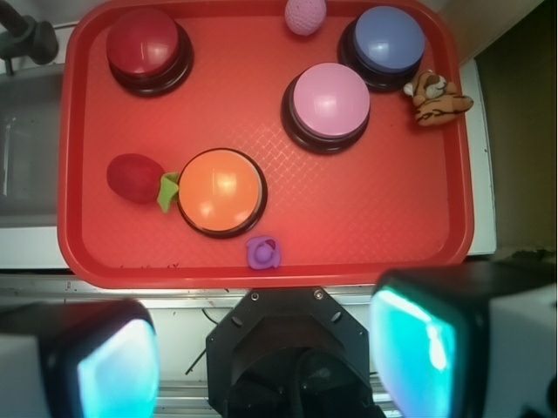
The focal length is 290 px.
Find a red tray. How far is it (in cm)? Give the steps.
Location: (453, 252)
Edge pixels: (60, 144), (466, 144)
Size in the image = 466 - 60 = 406 px
Physical size ~ 40.8 cm
Depth = focal length * physical size / size in the image = 290 * 40.8 / 406 = 29.1 cm
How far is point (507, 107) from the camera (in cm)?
27.6
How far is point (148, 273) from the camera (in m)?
0.277
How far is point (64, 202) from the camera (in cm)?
26.9
